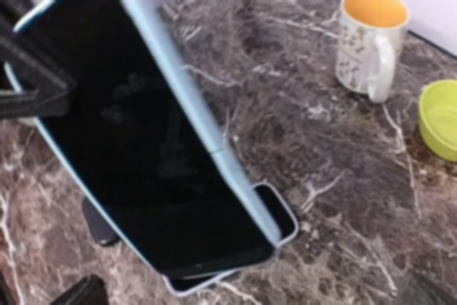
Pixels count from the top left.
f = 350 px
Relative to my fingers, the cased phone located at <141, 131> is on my left.
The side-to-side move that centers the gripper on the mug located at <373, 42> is 13.8 cm to the right.
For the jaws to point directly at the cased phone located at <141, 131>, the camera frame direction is up.
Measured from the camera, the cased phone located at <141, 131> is 13.2 cm away.
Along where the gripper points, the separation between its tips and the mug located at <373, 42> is 32.5 cm.
